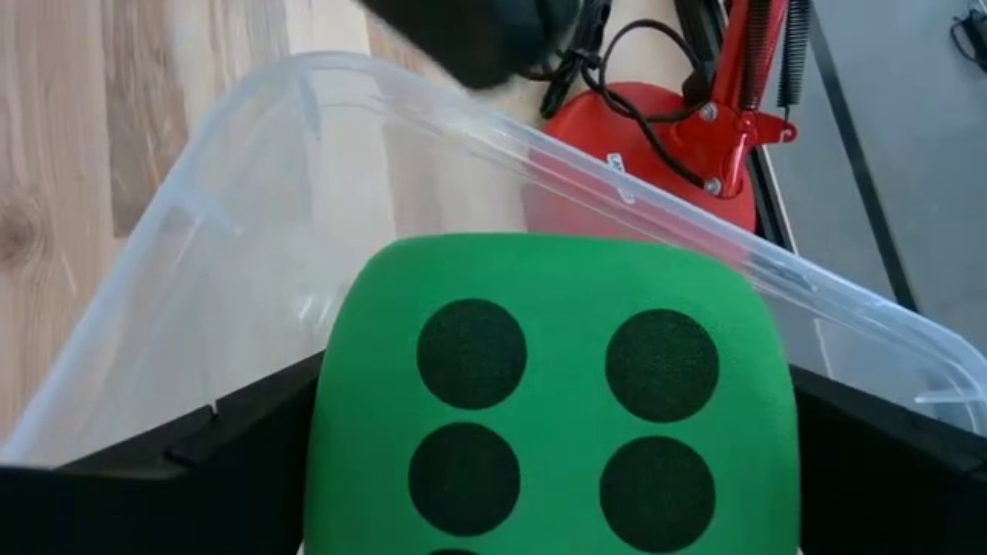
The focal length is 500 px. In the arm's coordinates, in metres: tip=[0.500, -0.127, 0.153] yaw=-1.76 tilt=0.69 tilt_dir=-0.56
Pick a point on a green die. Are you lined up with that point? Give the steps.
Green die: pixel (557, 400)
Spot straight below the gripper: (542, 364)
Error right in the image: about -0.012 m (measured in the arm's xy plane; from this camera angle, the point appears right of the landing spot)
Error up in the image: about -0.010 m
Image right, in the arm's axes = (cos(yaw), sin(yaw)) = (cos(-1.76), sin(-1.76)) = (-0.188, -0.982)
Image up, in the arm's axes = (-sin(yaw), cos(yaw)) = (0.982, -0.188)
Move = error right * image right + error up * image up = -0.012 * (-0.188, -0.982) + (-0.010) * (0.982, -0.188) = (-0.008, 0.014) m
New position = tip + move = (0.500, -0.127) + (-0.008, 0.014) = (0.492, -0.113) m
Distance to move = sqrt((-0.008)^2 + 0.014^2) = 0.016 m
Lined up (within 0.02 m)? 0.016 < 0.02, so yes
